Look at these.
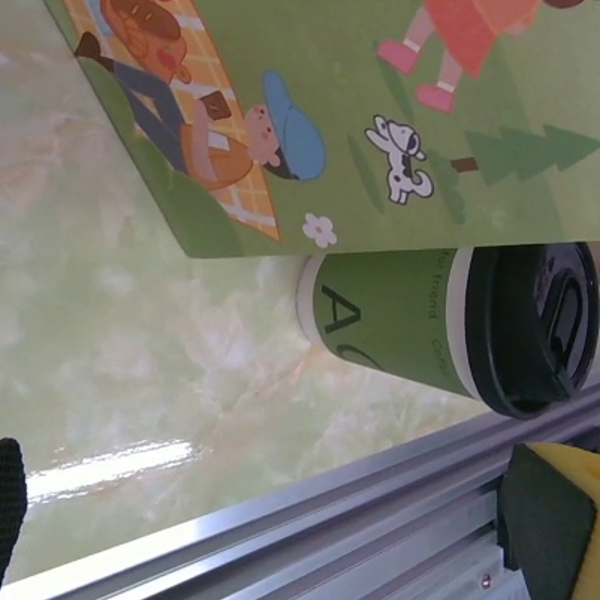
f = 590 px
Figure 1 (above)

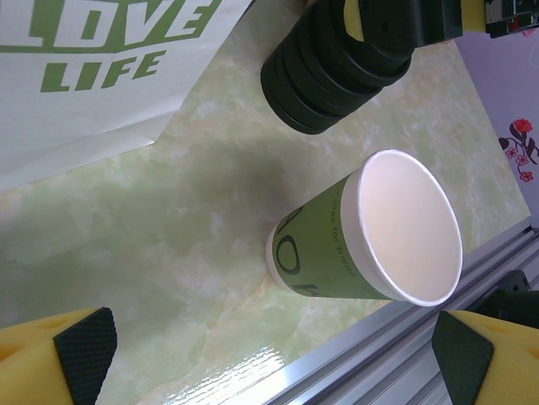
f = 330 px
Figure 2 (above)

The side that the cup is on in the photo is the right.
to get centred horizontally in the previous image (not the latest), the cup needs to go left.
